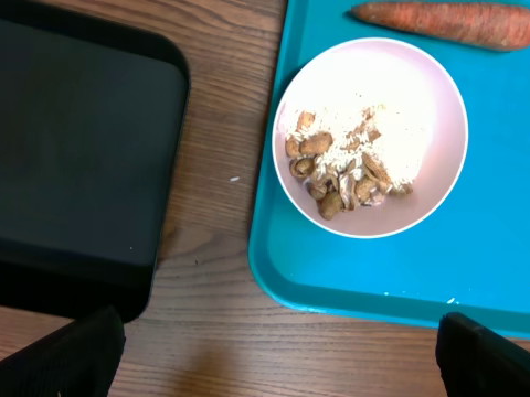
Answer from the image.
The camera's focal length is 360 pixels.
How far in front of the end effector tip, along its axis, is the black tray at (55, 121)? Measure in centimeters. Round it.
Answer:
17
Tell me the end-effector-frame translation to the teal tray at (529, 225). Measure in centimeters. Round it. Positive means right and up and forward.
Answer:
[20, -7, 18]
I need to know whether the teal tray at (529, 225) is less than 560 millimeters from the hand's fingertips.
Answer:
yep
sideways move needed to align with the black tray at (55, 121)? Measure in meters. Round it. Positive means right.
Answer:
-0.15
